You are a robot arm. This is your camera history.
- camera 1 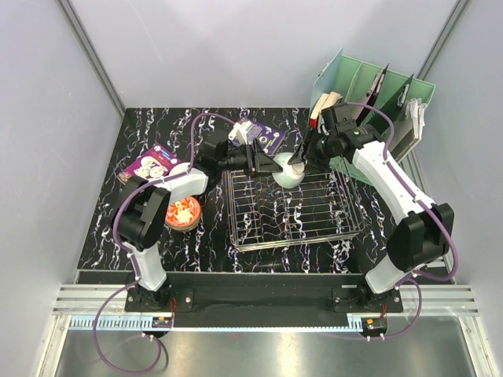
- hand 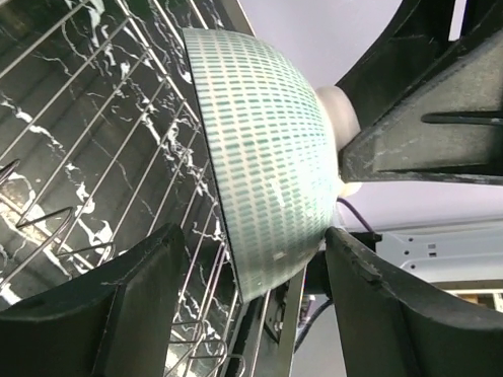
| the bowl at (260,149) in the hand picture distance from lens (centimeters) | 11.8 |
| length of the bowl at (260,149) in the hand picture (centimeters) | 8.6 |
